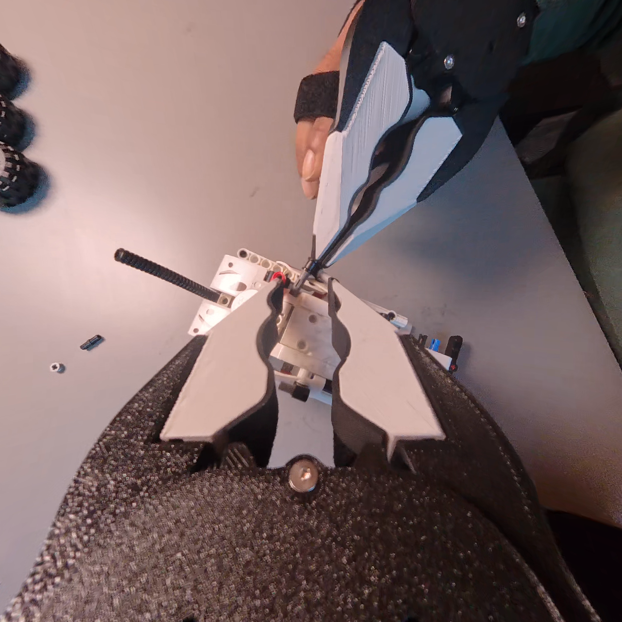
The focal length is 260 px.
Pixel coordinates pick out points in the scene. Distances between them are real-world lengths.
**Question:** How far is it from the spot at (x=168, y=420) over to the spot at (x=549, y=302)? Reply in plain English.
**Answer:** Best guess: 12.6 inches.

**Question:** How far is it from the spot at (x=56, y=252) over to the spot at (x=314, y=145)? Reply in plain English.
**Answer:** Best guess: 9.8 inches.

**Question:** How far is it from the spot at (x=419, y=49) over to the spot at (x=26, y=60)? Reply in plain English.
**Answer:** Best guess: 15.2 inches.

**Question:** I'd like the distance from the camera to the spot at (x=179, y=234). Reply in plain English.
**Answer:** Looks like 9.5 inches.

